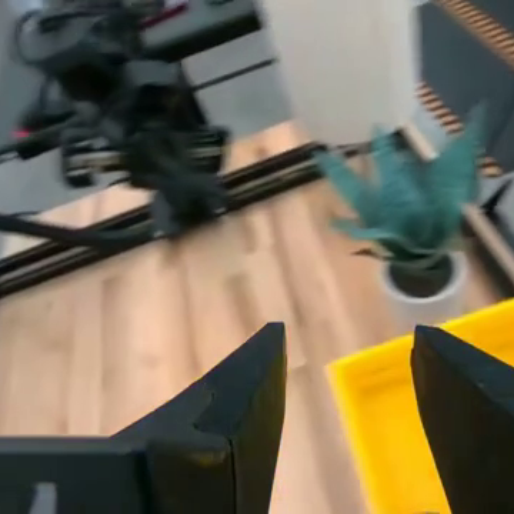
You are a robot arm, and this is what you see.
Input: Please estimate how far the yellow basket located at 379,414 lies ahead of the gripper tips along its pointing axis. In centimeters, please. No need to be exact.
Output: 21 centimeters
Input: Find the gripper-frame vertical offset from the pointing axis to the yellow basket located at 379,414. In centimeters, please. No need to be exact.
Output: 19 centimeters down
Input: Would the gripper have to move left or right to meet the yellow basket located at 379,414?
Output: Right
